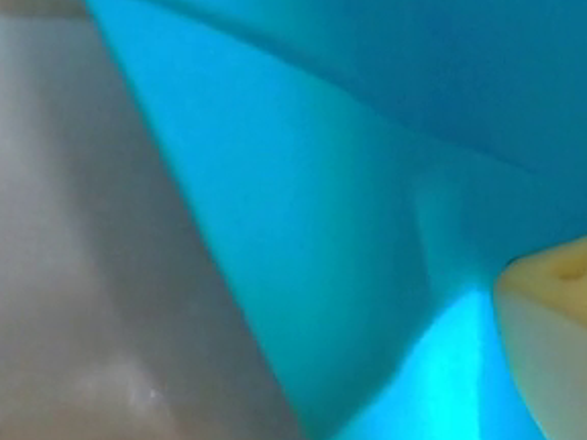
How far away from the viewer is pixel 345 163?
0.278 ft

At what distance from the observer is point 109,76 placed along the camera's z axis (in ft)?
0.256

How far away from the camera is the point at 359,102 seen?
8.6 centimetres

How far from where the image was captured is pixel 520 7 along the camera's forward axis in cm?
8.7

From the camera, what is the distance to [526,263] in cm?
8.2

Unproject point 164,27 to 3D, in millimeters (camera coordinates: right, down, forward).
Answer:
(-11, -16, 72)

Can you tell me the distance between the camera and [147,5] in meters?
0.071

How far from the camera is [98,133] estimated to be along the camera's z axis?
0.078 meters

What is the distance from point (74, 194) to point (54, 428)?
2.2cm

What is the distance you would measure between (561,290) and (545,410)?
0.68 inches

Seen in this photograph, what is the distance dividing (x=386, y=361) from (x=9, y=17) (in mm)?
52

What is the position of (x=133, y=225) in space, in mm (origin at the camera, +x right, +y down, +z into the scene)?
(-15, 1, 81)

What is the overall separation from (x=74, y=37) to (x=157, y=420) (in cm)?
3.8

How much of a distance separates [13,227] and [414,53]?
0.149 ft

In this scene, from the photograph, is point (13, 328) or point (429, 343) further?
point (429, 343)

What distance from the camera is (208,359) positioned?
0.087 metres

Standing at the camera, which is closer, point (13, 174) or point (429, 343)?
point (13, 174)

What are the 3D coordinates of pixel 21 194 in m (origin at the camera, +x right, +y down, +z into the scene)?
(-0.024, -0.002, 0.074)

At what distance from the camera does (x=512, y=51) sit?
89 millimetres
